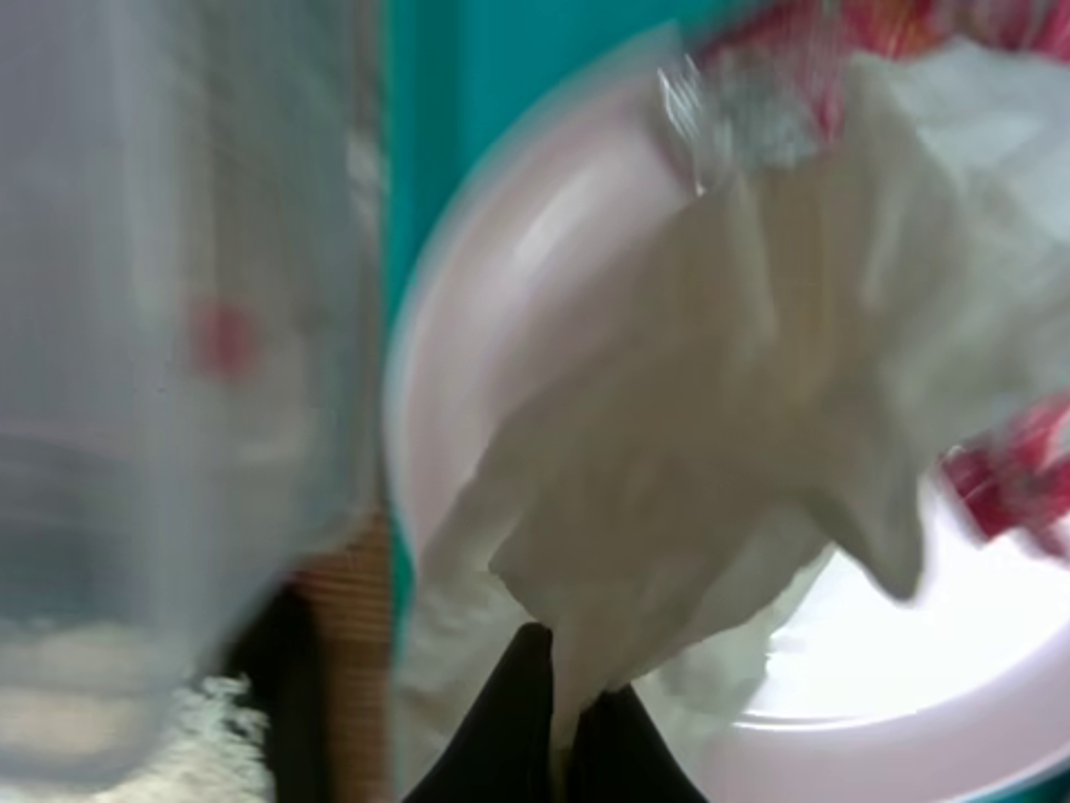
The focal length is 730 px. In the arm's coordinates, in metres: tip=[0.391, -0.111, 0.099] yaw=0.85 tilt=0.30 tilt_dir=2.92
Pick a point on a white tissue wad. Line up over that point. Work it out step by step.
White tissue wad: at (908, 282)
Spot straight below the gripper: (612, 462)
Gap right in the picture ≈ 0.063 m
Gap up in the picture ≈ 0.048 m
Picture right, in the arm's axes = (cos(yaw), sin(yaw)) = (cos(0.85), sin(0.85)) = (0.660, 0.751)
Picture up, in the arm's axes = (-sin(yaw), cos(yaw)) = (-0.751, 0.660)
Move = gap right * picture right + gap up * picture up = 0.063 * (0.660, 0.751) + 0.048 * (-0.751, 0.660) = (0.006, 0.079) m
Target = tip + move = (0.391, -0.111) + (0.006, 0.079) = (0.397, -0.032) m
Length of the move = sqrt(0.006^2 + 0.079^2) = 0.079 m
Lined up to begin with (within 0.02 m)? 0.079 >= 0.02, so no
